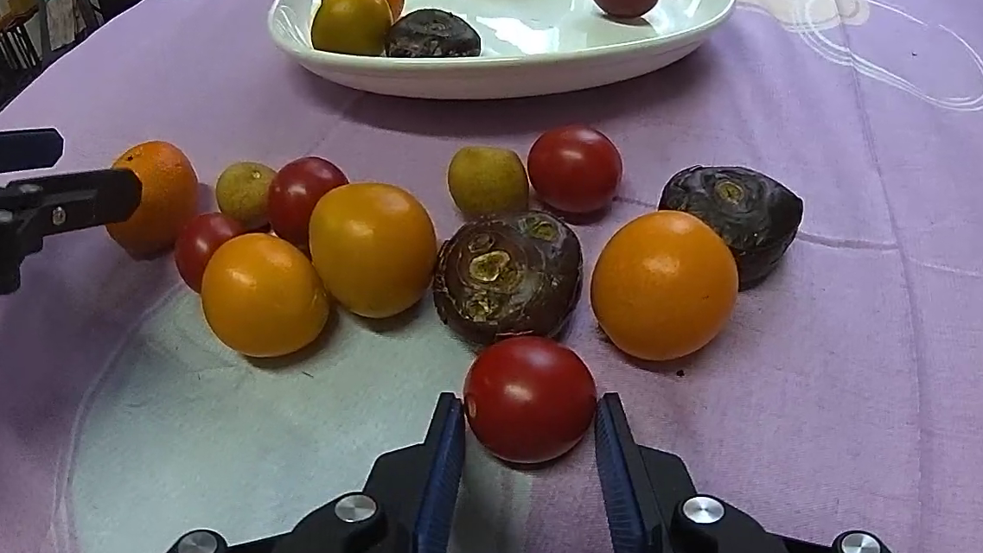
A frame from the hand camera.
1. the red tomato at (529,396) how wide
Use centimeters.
About 2.9 cm.
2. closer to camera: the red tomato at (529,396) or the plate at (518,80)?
The red tomato.
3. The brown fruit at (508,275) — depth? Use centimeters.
About 13.6 cm.
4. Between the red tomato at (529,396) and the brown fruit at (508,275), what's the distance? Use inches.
About 1.4 in.
